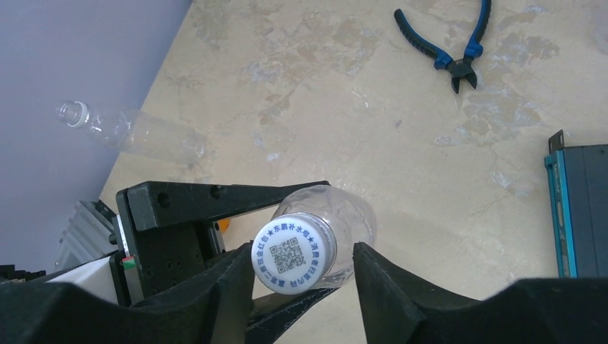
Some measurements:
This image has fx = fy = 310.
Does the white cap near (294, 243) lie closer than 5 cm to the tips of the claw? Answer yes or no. Yes.
